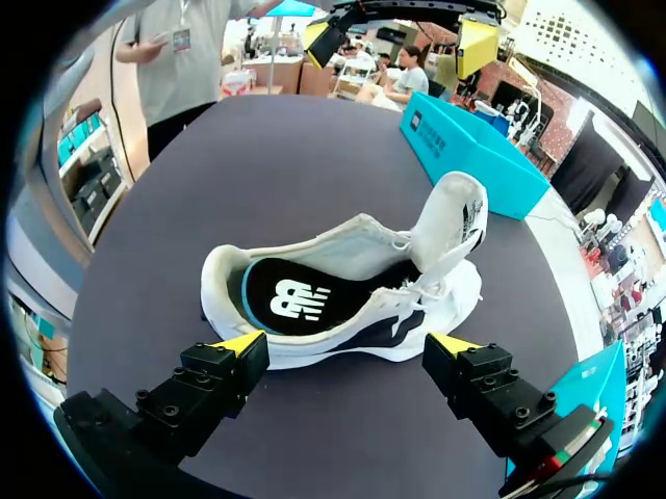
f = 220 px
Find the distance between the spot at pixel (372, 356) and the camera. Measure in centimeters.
21.0 cm

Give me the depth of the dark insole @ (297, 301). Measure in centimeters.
15.7 cm

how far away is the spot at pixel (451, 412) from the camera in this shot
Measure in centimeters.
18.1 cm

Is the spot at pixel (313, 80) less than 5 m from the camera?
Yes

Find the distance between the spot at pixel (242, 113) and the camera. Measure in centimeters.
49.6 cm

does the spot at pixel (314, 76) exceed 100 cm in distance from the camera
Yes

